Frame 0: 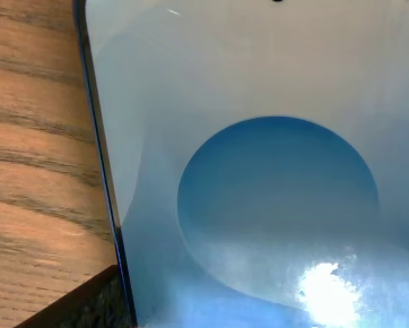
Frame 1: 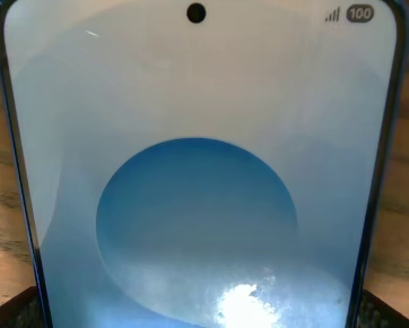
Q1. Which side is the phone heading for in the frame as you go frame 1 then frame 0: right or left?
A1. right

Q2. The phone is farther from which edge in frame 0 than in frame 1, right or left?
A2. left

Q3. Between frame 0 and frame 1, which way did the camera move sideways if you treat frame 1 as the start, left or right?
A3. left

